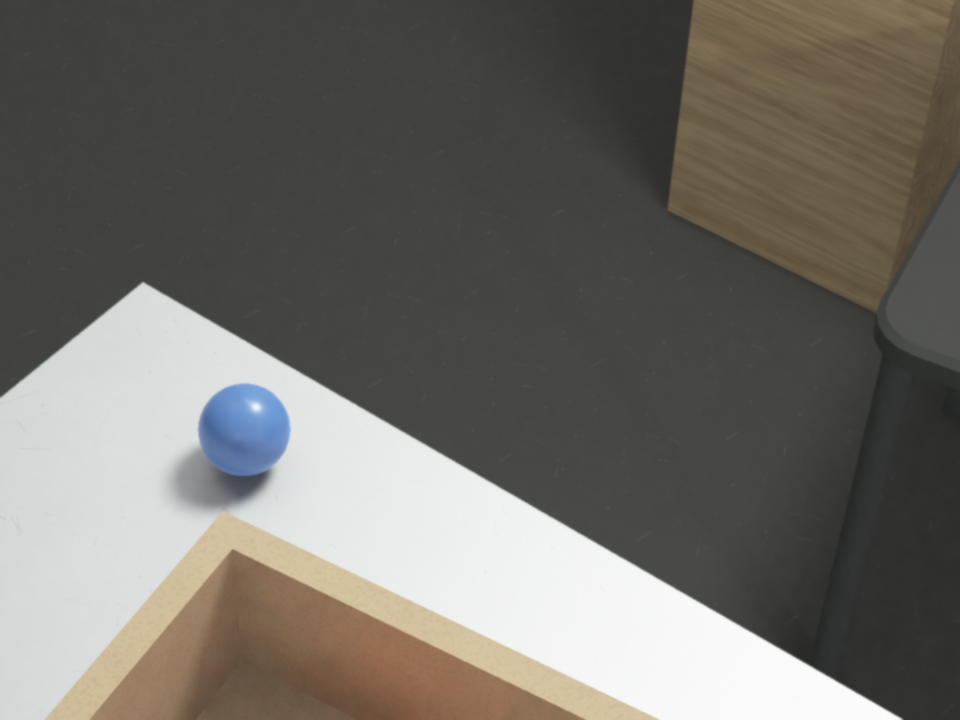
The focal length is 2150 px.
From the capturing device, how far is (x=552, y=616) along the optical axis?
34.89 inches

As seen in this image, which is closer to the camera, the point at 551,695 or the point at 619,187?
the point at 551,695

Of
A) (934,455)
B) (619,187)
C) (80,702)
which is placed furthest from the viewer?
(619,187)

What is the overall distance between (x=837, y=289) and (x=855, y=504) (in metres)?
0.577

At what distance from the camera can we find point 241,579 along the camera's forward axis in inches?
32.33

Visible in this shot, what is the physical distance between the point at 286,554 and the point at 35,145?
173.6 centimetres

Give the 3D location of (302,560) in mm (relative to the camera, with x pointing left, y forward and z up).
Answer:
(67, 807, -75)

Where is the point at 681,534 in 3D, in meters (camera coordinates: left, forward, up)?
(-0.196, 2.092, -0.169)

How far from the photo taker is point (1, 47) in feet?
8.466

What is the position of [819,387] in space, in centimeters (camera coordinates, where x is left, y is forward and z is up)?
(-35.2, 223.3, -2.9)

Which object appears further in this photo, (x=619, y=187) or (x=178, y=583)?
(x=619, y=187)

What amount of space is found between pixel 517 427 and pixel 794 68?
45.8cm

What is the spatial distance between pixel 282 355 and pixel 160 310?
4.074ft

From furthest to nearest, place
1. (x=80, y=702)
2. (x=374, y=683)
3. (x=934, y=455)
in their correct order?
(x=934, y=455) > (x=374, y=683) > (x=80, y=702)

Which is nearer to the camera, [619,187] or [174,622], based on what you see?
[174,622]

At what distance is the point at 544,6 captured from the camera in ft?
8.755

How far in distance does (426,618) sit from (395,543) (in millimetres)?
122

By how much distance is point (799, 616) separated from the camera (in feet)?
6.652

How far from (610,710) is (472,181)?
1.707 metres

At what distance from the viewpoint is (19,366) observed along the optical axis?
2.220m

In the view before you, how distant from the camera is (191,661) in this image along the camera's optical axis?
0.817 metres

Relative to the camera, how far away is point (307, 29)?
262.2 centimetres

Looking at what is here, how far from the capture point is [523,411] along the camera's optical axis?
2.198 metres
